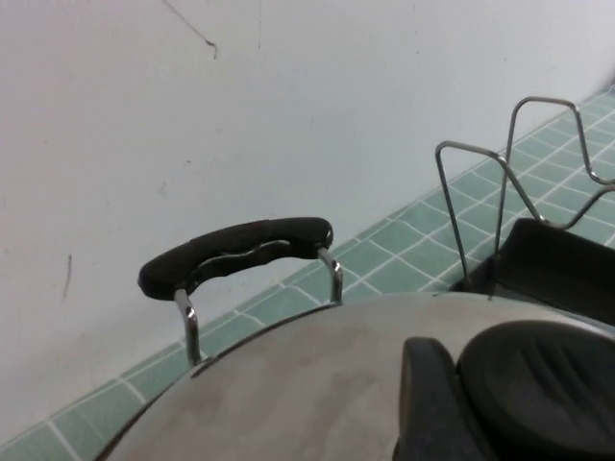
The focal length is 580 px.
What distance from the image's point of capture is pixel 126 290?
0.376 meters

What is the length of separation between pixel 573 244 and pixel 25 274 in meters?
0.413

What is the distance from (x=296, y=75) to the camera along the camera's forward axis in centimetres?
39.7

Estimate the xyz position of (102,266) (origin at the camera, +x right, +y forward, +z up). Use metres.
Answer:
(-0.123, 0.355, -0.017)

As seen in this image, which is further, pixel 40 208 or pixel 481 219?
pixel 481 219

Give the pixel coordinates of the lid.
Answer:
(308,384)

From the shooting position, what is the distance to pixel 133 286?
0.378 meters

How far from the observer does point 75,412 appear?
0.384 m

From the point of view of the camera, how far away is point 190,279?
0.235 m

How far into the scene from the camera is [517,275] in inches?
19.88

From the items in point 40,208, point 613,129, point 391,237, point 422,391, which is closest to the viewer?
point 422,391

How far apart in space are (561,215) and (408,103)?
0.230 metres

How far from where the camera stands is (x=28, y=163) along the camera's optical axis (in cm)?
29.6

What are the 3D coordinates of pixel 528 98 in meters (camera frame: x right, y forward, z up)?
(0.261, 0.679, 0.163)

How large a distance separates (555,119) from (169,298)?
2.328 feet

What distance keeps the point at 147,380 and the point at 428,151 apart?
0.335m

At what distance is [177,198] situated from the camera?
0.372 m

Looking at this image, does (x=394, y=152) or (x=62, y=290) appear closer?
(x=62, y=290)
